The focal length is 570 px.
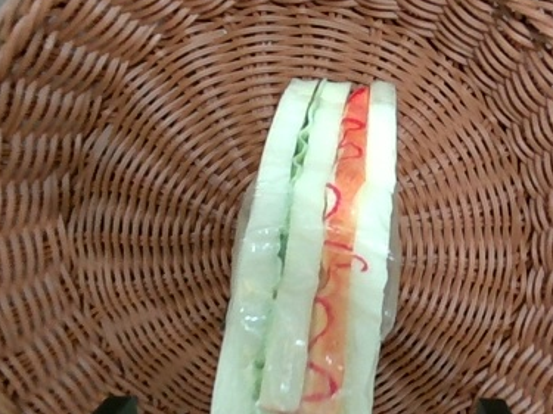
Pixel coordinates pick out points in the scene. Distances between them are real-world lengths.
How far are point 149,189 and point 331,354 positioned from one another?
143 mm

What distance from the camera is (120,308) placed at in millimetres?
288

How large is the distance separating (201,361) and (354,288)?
133 millimetres

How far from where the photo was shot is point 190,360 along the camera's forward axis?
11.26 inches

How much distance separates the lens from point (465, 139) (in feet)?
0.841

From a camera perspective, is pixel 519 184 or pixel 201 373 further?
pixel 201 373

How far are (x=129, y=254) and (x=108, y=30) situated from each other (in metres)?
0.102

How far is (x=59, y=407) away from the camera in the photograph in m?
0.269

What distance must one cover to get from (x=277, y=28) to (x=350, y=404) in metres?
0.172

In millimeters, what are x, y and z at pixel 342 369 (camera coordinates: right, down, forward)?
(20, 48, 168)

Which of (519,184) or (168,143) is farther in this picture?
(168,143)

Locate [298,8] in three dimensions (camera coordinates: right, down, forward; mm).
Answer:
(11, -90, 261)

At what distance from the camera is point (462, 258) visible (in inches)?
10.26

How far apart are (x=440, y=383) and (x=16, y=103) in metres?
0.226

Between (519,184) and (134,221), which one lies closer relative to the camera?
(519,184)

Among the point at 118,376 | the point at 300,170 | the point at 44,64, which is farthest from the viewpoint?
the point at 118,376

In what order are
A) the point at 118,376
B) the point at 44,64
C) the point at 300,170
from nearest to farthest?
the point at 300,170 → the point at 44,64 → the point at 118,376

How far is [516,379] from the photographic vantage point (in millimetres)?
251

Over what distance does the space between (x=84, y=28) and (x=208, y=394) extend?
0.176m

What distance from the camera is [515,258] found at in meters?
0.260

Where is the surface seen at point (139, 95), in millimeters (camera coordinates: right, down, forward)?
(-62, -51, 274)

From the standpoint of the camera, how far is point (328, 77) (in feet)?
0.861

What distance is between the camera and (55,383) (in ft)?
0.893
